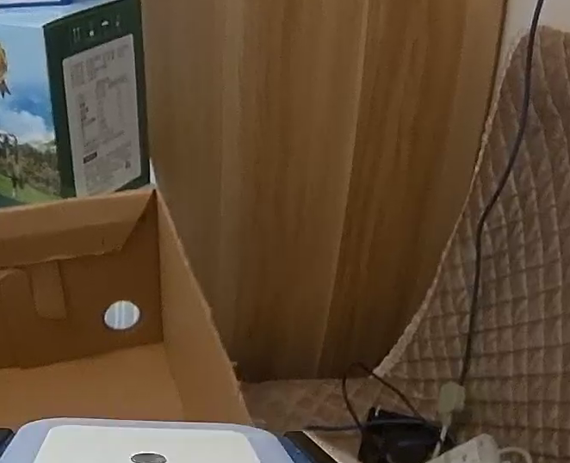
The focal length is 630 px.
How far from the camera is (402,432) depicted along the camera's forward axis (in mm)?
775

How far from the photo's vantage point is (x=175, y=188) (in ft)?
2.54

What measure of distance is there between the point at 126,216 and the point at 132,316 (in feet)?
0.28

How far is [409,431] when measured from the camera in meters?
0.78

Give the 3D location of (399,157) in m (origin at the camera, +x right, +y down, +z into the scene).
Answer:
(0.155, -0.099, 0.850)

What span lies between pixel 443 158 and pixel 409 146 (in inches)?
2.44

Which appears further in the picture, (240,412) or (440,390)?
(440,390)

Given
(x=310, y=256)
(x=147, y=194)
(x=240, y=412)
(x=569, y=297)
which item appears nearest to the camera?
(x=240, y=412)

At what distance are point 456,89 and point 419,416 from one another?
0.42 meters

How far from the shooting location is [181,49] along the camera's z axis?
0.69 metres

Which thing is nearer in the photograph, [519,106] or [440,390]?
[519,106]

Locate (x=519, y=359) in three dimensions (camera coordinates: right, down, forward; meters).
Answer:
(0.271, 0.136, 0.690)

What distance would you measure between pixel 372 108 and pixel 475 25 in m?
0.18

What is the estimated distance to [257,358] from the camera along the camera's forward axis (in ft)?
3.15

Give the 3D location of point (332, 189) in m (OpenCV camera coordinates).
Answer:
(0.063, -0.054, 0.844)

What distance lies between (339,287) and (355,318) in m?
0.07

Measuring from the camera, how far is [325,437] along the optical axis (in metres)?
0.78

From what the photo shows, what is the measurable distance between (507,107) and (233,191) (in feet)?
1.14

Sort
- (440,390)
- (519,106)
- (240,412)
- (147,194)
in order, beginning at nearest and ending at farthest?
(240,412)
(147,194)
(519,106)
(440,390)

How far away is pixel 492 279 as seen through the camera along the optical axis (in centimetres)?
74.5

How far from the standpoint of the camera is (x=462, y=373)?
79.2 cm

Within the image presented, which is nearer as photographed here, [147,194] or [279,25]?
[147,194]

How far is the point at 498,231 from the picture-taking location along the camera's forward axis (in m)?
0.74
